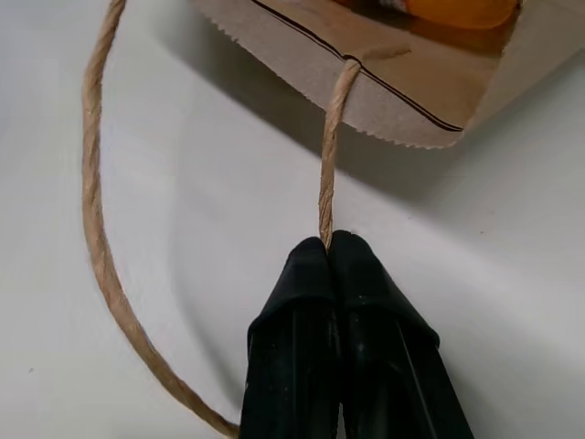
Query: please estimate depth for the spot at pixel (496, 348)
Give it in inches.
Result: 4.0
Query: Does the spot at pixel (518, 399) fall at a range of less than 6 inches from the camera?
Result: yes
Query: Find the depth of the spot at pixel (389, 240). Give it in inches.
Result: 4.7
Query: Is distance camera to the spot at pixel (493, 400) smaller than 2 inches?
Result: no
